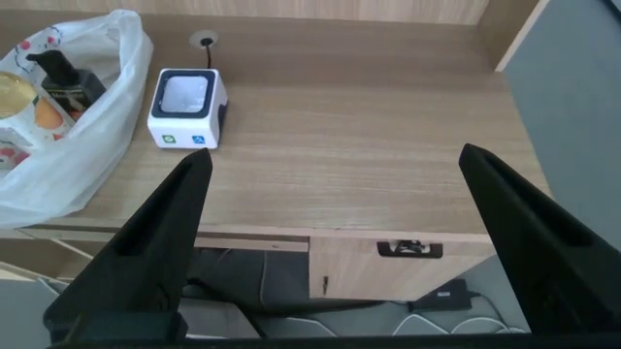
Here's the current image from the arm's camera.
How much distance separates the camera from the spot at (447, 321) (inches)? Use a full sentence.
The spot at (447, 321) has a depth from the camera of 41.7 in.
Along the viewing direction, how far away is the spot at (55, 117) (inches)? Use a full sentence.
Seen from the camera, the spot at (55, 117) lies at a depth of 16.9 in.
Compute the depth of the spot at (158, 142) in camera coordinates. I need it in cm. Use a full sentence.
The camera sees the spot at (158, 142) at a depth of 49.1 cm.
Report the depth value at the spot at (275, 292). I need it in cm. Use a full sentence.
The spot at (275, 292) sits 106.5 cm from the camera.
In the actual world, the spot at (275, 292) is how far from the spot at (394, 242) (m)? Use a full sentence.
The distance of the spot at (275, 292) from the spot at (394, 242) is about 0.672 m.
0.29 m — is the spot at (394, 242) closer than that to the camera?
no
